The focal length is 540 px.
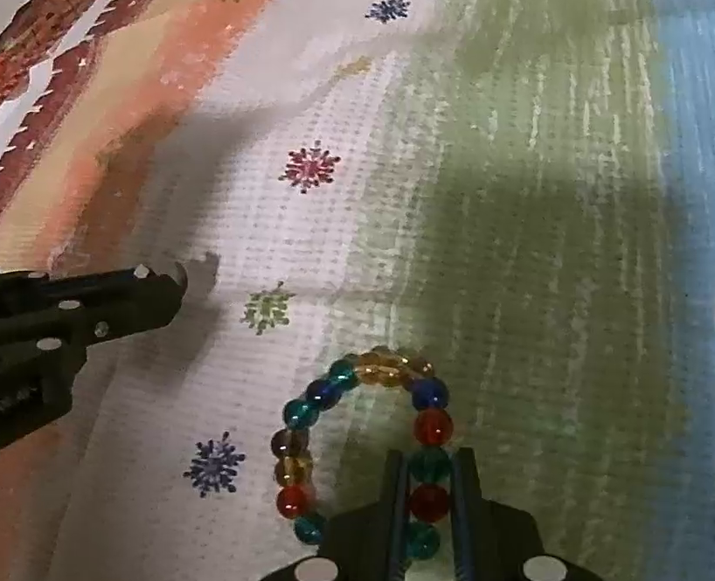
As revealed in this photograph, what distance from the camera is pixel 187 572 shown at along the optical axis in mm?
149

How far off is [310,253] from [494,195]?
0.220ft

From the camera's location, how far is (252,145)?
23.3cm

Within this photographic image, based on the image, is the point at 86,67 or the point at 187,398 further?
the point at 86,67

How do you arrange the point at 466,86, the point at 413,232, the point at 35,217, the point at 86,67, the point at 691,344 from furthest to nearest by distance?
the point at 86,67 → the point at 35,217 → the point at 466,86 → the point at 413,232 → the point at 691,344

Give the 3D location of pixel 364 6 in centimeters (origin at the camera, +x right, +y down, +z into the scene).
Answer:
(-0.1, -15.5, 26.5)

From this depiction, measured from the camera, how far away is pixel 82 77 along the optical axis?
0.38 m

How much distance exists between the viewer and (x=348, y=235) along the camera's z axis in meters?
0.19

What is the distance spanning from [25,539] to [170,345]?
0.11 meters

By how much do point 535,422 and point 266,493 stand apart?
3.24 inches

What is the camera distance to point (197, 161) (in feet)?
0.79

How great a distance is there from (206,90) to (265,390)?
185 millimetres

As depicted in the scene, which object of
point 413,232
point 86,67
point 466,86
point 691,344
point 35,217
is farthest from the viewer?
point 86,67

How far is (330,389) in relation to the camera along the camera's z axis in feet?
0.49

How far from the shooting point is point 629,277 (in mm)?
144

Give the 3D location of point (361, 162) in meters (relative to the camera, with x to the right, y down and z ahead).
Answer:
(0.001, -0.049, 0.204)

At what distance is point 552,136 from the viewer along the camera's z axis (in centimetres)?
17.9

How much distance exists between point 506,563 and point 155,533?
0.13 meters

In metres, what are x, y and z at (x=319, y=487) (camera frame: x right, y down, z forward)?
(-0.012, 0.056, 0.148)

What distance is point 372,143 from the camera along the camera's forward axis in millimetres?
207

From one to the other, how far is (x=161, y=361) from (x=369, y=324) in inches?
3.32

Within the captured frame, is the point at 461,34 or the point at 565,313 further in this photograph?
the point at 461,34

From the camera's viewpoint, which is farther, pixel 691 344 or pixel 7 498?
pixel 7 498
